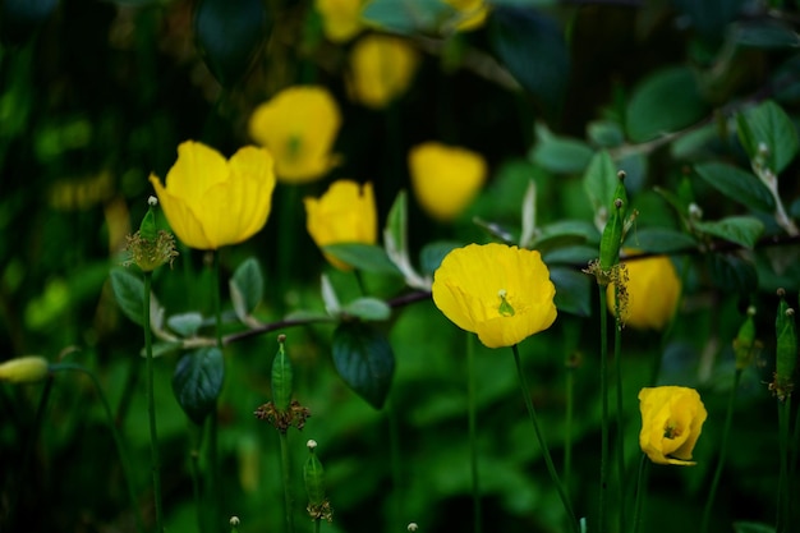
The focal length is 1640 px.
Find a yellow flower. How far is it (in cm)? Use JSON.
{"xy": [495, 293], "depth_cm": 67.2}
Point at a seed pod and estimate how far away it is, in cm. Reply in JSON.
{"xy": [281, 377], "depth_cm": 64.7}
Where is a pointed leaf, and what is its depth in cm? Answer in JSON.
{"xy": [364, 361], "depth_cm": 73.5}
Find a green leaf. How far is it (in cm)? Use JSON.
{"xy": [532, 51], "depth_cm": 80.4}
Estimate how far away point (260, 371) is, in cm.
107.3
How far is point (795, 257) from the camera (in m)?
0.827
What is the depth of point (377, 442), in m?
1.005
